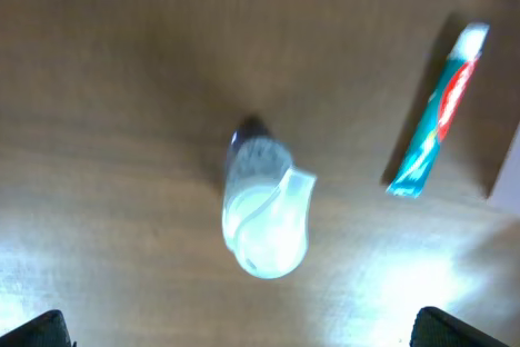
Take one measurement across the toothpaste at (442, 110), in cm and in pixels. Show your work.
Real size ≈ 2.3 cm
Endpoints: (428, 104), (453, 115)
Apparent size = √((453 - 428)² + (115 - 104)²) = 27 px
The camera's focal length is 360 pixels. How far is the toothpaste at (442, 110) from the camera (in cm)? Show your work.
Depth = focal length × real size / apparent size = 360 × 2.3 / 27 = 30.7 cm
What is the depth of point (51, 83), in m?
0.299
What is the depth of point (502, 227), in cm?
36.1
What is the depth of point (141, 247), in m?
0.349
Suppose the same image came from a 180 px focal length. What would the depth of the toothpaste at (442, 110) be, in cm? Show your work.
Depth = focal length × real size / apparent size = 180 × 2.3 / 27 = 15.3 cm
